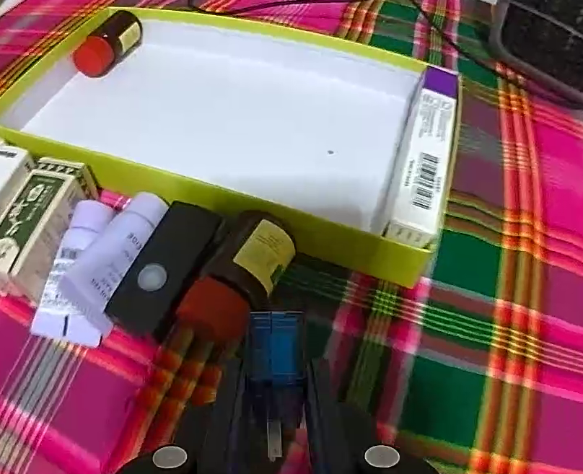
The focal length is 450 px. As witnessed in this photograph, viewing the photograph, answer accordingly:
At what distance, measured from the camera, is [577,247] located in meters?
0.231

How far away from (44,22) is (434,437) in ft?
1.621

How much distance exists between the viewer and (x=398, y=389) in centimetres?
18.3

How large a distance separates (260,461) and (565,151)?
0.291m

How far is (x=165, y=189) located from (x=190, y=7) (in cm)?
25.3

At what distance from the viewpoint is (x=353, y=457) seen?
0.258 ft

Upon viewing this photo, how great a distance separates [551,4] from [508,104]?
0.095 m

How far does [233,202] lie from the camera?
0.203 metres

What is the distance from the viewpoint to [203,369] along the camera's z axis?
18.5 cm

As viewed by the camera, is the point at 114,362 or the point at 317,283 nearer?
the point at 114,362

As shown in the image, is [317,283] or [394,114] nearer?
[317,283]

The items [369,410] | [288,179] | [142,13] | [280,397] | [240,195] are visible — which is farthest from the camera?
[142,13]

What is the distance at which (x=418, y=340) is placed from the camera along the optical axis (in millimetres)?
197

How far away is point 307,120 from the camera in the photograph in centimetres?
27.4

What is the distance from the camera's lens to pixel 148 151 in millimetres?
256

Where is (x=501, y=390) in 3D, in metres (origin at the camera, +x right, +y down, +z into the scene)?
(0.098, 0.071, 0.182)

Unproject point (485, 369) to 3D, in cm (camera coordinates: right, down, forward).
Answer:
(9.1, 6.1, 18.8)

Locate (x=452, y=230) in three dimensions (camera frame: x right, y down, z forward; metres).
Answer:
(0.089, -0.004, 0.234)

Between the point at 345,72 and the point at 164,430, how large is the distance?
250mm

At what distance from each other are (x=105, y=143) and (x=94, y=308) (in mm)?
126

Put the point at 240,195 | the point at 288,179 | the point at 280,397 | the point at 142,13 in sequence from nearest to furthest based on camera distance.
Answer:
the point at 280,397 < the point at 240,195 < the point at 288,179 < the point at 142,13

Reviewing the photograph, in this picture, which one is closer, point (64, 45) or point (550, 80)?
point (64, 45)

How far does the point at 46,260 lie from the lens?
0.193 m
